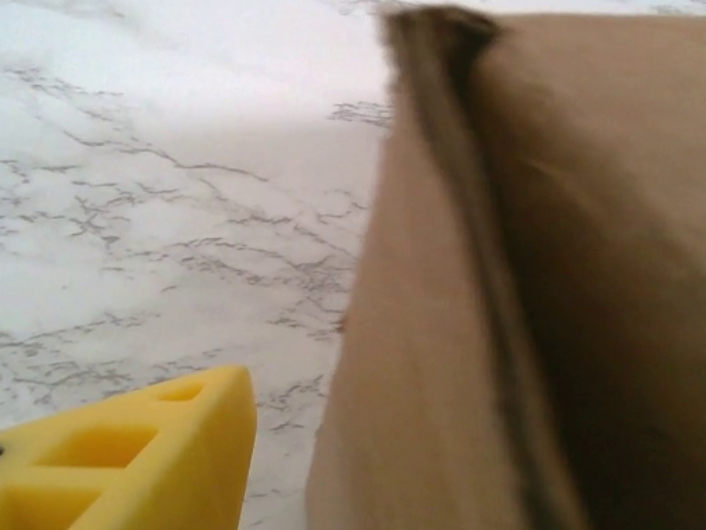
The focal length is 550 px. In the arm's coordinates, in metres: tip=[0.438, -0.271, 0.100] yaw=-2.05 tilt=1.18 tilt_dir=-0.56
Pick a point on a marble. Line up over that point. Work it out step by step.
Marble: at (166, 103)
Spot straight below the gripper: (338, 496)
Offset right in the image: about -0.088 m
Offset up in the image: about 0.155 m
Image right, in the arm's axes = (cos(yaw), sin(yaw)) = (cos(-2.05), sin(-2.05)) = (-0.461, -0.887)
Image up, in the arm's axes = (-sin(yaw), cos(yaw)) = (0.887, -0.461)
Move = offset right * image right + offset up * image up = -0.088 * (-0.461, -0.887) + 0.155 * (0.887, -0.461) = (0.178, 0.007) m
Goal = tip + move = (0.438, -0.271) + (0.178, 0.007) = (0.616, -0.264) m
Distance to move = sqrt(0.178^2 + 0.007^2) = 0.178 m
Lined up before the move (within 0.02 m)? 0.178 >= 0.02, so no
